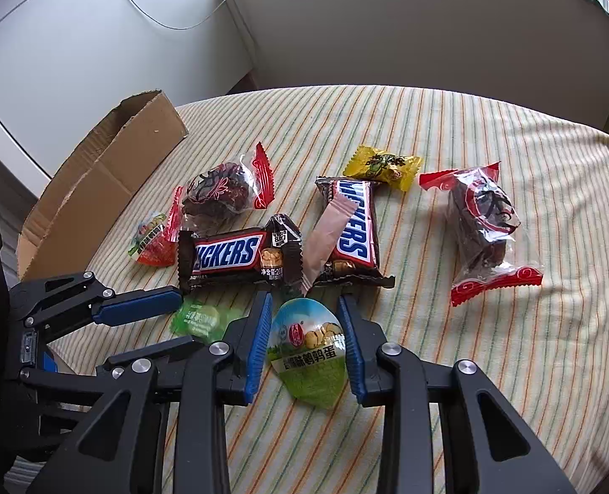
I want to know how far the spot at [515, 276] is from the camera. 94 mm
Is the spot at [235, 59] farther from the camera than the spot at [98, 341], or is it the other way around? the spot at [235, 59]
How far is the spot at [99, 215] from where the picture was taken? 195 mm
please estimate depth for the spot at [509, 342] 91 mm
What's the distance to the spot at [97, 280] from the camera position? 131 mm
What's the distance from my viewpoint to the spot at [183, 312]? 142 mm
How far off is the spot at [97, 280] from the spot at [99, 215]? 104 mm
